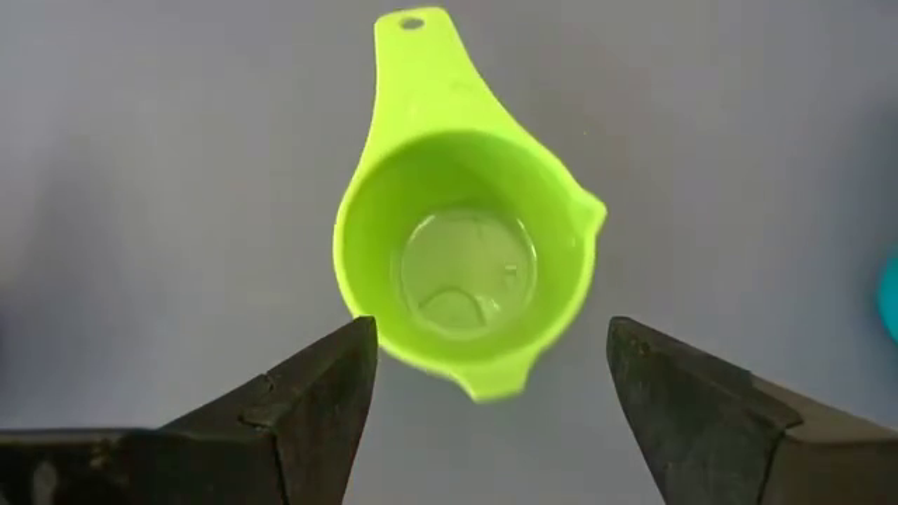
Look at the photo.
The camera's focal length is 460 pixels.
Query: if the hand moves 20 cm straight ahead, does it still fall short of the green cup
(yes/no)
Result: No.
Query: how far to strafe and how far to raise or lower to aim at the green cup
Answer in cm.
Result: 0.5 left and 0.4 up
